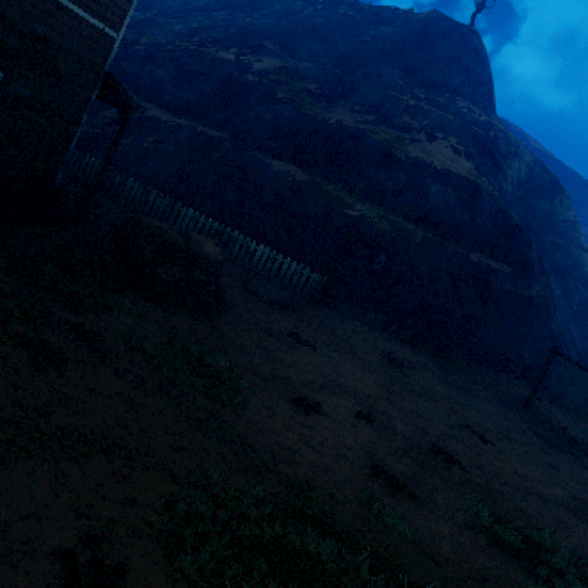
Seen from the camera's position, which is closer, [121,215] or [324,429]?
[324,429]

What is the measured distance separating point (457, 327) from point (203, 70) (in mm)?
20648

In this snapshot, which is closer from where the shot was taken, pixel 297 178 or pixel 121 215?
pixel 121 215

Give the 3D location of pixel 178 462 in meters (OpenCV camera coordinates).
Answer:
(-1.45, 2.02, 7.34)

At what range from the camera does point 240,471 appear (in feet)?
26.0

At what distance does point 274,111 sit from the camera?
2877cm

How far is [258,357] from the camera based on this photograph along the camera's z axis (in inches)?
479

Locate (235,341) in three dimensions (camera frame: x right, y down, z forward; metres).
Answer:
(-1.28, 0.95, 12.33)

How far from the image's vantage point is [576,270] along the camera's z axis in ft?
143

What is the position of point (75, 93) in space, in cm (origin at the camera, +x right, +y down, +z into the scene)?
(-502, -460, 1206)

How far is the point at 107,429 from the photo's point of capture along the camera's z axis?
7165 mm

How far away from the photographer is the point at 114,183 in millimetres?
19569

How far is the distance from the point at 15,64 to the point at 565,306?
38.2 m

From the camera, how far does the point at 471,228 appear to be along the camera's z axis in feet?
85.9

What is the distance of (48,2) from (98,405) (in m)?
7.72

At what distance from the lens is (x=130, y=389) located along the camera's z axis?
832cm

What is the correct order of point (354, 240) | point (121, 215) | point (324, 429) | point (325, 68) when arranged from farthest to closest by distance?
point (325, 68), point (354, 240), point (121, 215), point (324, 429)

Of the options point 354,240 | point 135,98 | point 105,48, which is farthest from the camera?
point 135,98

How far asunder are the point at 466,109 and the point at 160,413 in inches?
1469

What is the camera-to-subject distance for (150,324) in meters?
10.9

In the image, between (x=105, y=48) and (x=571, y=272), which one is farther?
(x=571, y=272)

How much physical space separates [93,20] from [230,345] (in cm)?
764

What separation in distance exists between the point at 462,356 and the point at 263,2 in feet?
138
